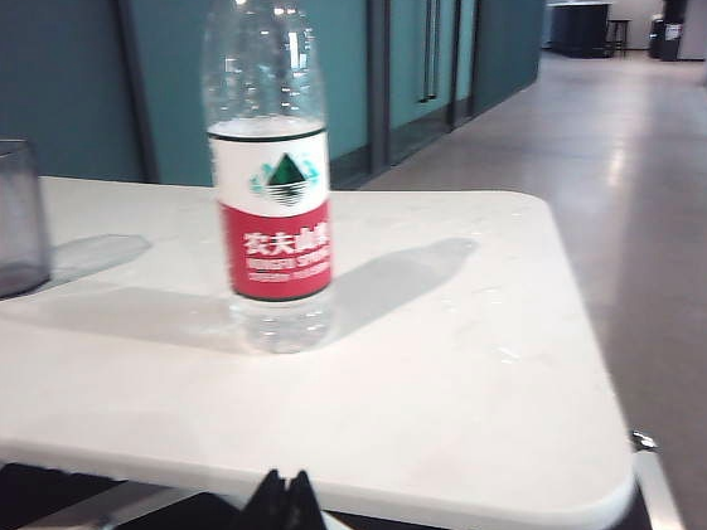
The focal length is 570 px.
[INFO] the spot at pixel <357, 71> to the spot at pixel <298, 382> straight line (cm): 321.6
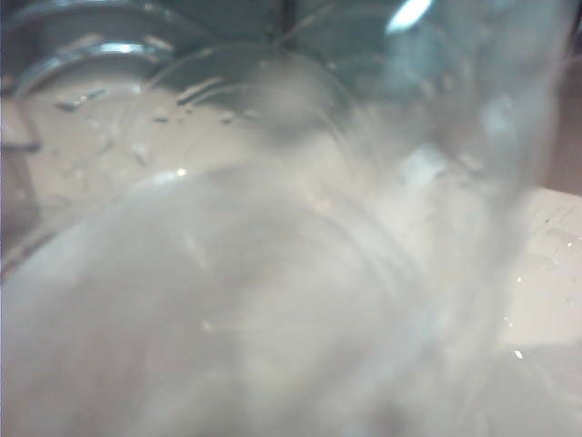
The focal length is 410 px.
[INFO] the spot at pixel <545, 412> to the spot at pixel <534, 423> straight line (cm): 0.9
